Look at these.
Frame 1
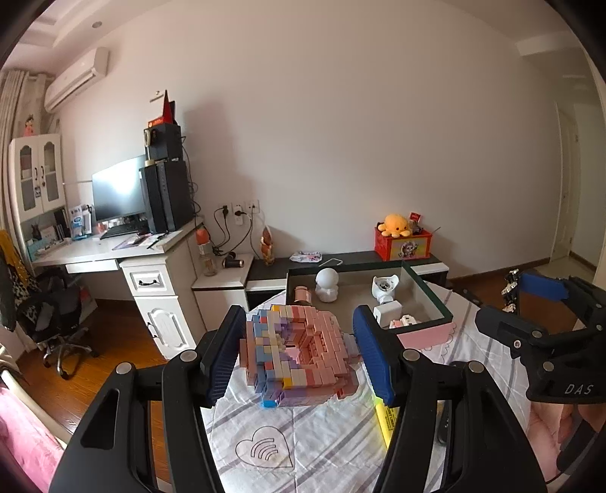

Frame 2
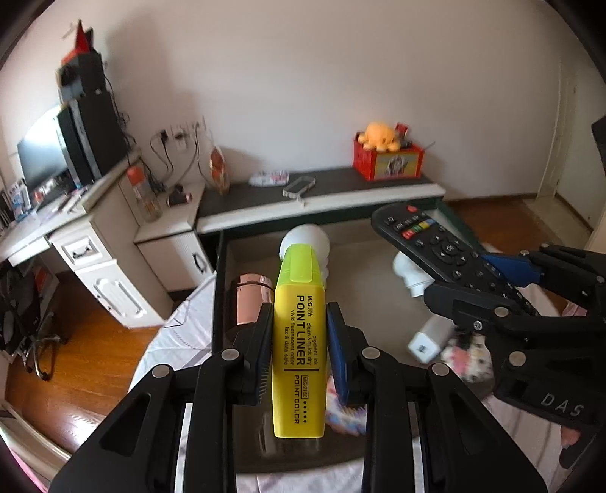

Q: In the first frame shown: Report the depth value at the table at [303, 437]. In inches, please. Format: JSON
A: {"result_in": 8.5}
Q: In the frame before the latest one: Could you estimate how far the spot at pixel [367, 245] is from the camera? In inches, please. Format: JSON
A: {"result_in": 59.3}
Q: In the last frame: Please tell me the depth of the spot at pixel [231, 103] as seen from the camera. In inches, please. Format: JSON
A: {"result_in": 34.8}
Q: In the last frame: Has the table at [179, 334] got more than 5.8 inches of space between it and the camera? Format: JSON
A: {"result": true}
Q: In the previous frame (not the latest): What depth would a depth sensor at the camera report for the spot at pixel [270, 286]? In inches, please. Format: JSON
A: {"result_in": 46.8}
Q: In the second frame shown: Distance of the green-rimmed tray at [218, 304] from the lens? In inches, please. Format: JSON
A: {"result_in": 7.1}
